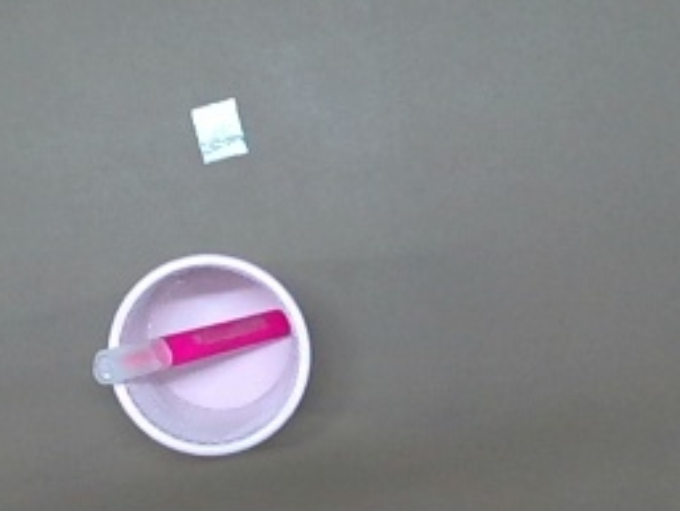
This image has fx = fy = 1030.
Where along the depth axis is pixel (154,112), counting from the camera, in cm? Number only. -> 53.6
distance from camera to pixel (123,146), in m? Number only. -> 0.536
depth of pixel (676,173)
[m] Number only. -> 0.557
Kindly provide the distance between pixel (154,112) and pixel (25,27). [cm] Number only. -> 8.0
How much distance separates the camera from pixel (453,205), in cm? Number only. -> 54.9
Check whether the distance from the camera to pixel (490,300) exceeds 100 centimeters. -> no
